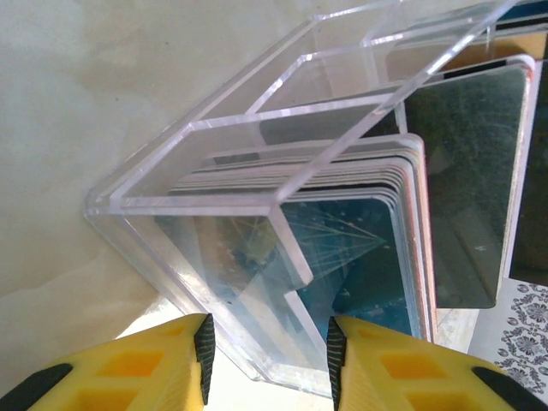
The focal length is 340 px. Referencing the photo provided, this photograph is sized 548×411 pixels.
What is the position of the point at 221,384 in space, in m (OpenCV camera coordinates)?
(-0.018, 0.067, 0.128)

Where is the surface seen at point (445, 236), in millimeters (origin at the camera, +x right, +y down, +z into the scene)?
(50, 8, 95)

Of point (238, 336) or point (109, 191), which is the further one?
point (238, 336)

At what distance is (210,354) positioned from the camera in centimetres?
9.0

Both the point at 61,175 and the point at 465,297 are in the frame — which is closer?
the point at 61,175

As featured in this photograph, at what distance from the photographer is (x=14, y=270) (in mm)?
70

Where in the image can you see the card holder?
(258,145)

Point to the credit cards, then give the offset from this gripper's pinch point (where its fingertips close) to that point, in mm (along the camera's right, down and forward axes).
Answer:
(360,266), offset (18, -22, -23)

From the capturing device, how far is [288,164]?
0.213ft

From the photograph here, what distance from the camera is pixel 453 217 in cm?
8.9

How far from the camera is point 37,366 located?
0.257 ft

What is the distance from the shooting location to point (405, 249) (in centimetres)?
6.7

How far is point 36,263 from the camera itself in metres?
0.073

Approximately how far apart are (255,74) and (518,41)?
0.213 ft

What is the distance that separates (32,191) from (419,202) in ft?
0.258

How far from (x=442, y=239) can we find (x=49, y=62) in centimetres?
10.5

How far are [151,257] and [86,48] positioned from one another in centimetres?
5.1

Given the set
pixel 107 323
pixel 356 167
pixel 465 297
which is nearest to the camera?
pixel 356 167

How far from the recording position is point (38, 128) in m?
0.067
